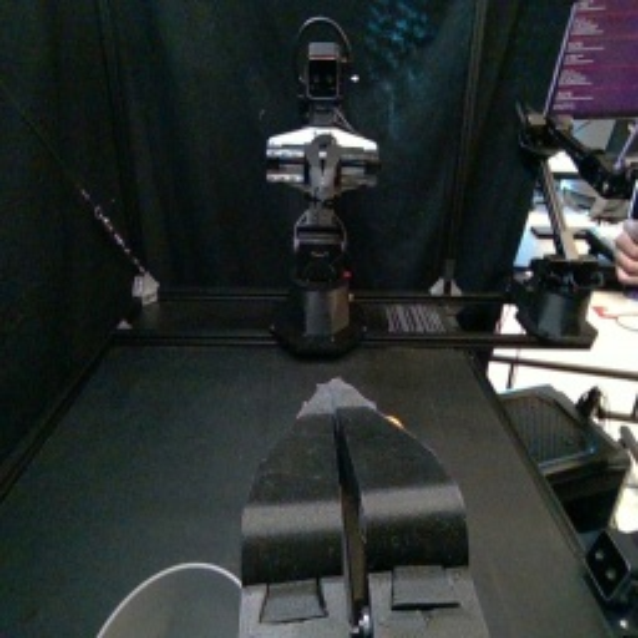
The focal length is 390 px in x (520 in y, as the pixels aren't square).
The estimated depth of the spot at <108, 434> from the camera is 66.4 cm.
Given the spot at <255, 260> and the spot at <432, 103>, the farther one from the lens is the spot at <255, 260>.
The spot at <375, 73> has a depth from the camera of 94.3 cm.
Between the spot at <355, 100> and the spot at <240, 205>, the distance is 35.8 cm.
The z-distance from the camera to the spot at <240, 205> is 104.7 cm.
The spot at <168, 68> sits 94.5 cm from the camera.
